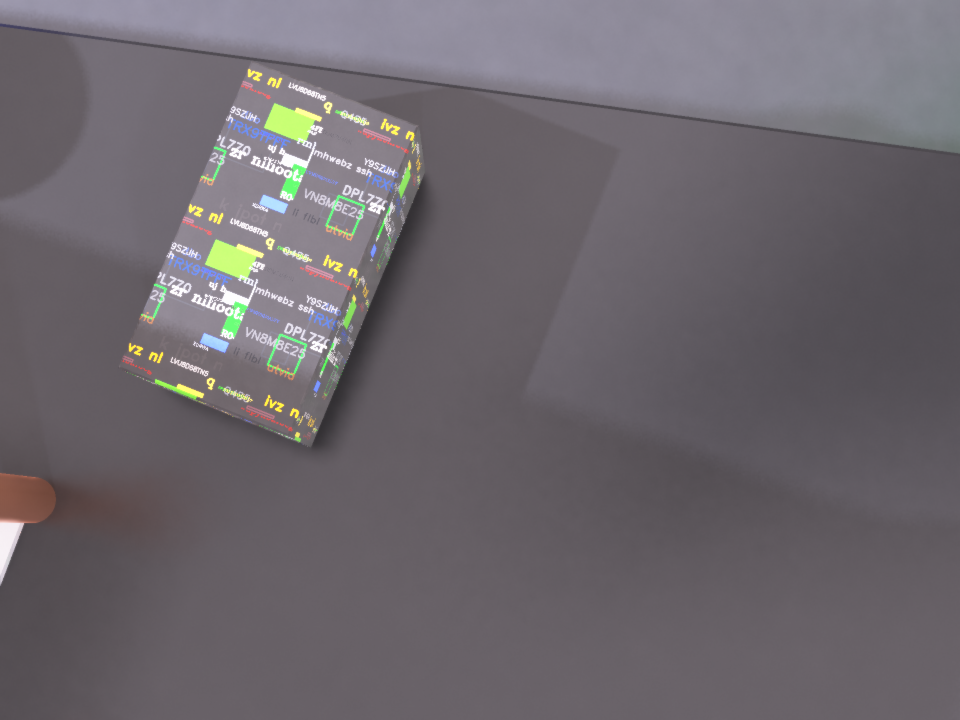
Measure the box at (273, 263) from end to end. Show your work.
Physical size ≈ 12.9 cm
Endpoints: (214, 408), (343, 97)
Apparent size = √((343 − 214)² + (408 − 97)²) = 337 px
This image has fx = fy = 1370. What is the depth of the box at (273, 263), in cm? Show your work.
Depth = focal length × physical size ÷ apparent size = 1370 × 12.9 ÷ 337 = 52.4 cm
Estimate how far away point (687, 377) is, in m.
0.583
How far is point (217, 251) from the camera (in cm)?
51.9
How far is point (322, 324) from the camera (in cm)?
51.6
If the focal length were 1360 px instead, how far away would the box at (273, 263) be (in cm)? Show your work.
Depth = focal length × physical size ÷ apparent size = 1360 × 12.9 ÷ 337 = 52.1 cm
